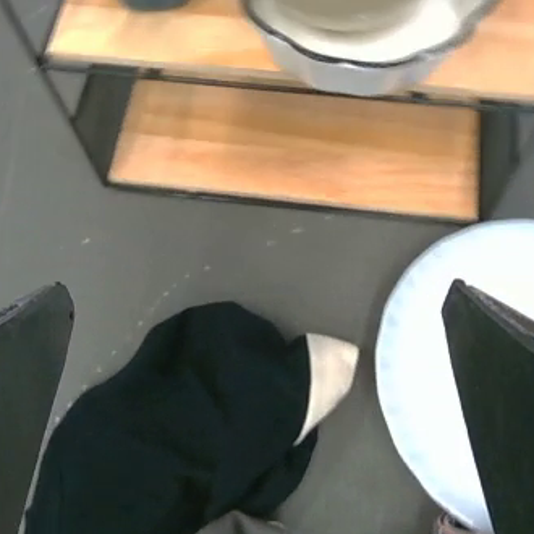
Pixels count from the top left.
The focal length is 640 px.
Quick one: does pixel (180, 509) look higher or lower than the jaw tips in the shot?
lower
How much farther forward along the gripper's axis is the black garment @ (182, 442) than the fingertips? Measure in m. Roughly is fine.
0.06
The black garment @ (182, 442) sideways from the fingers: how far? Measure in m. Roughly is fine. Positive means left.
0.05
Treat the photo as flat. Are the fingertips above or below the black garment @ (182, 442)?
above
